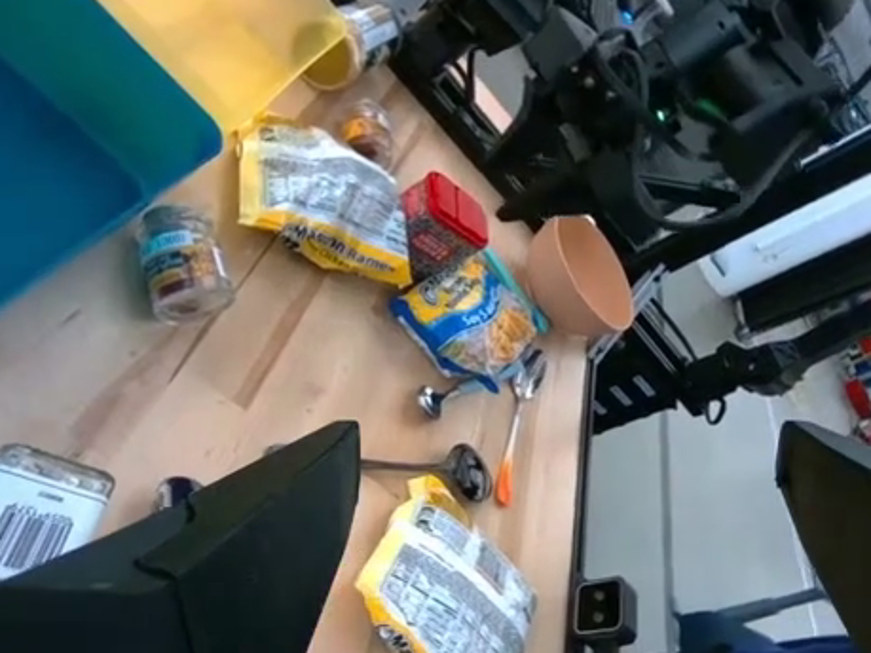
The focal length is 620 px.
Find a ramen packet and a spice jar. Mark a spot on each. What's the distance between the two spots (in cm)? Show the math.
Ramen packet: at (315, 192), depth ≈ 41.3 cm
Spice jar: at (190, 285), depth ≈ 32.3 cm
Difference across the image ≈ 7.9 cm
Depth difference = 41.3 − 32.3 = 9.0 cm
Total distance = √(difference across the image² + depth difference²) = √(7.9² + 9.0²) = 12.0 cm
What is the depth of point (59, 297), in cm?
30.2
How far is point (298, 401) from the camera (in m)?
0.390
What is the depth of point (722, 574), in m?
2.614
